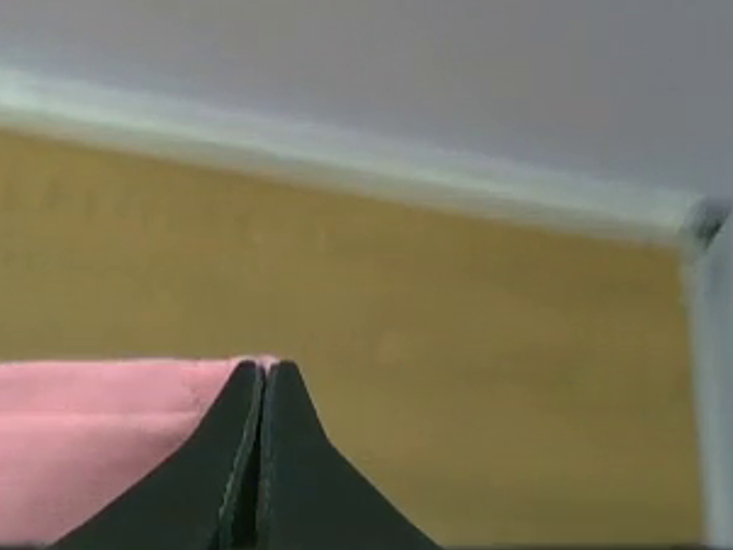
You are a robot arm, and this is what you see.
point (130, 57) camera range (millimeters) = 708
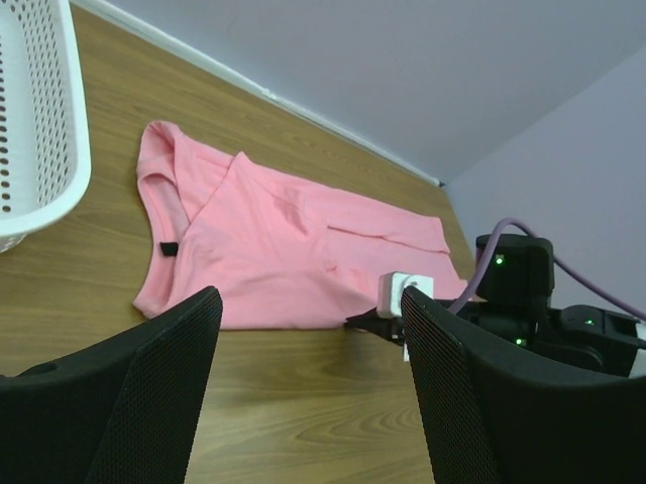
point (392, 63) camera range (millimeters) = 704
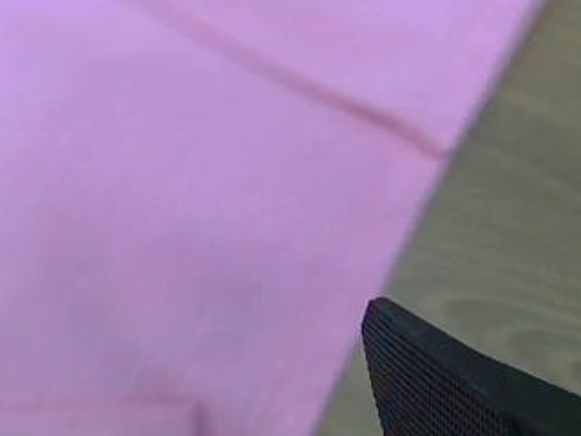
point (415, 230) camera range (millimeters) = 267
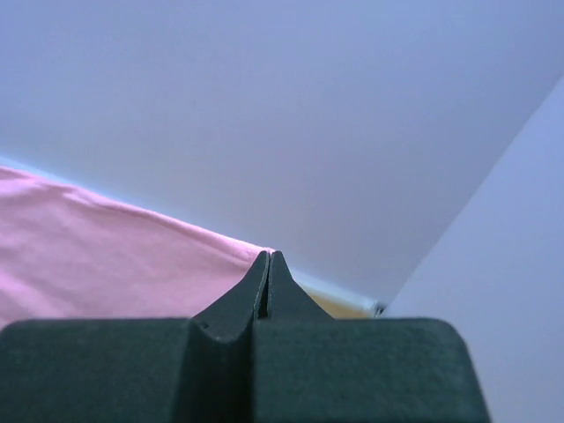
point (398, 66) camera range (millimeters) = 527
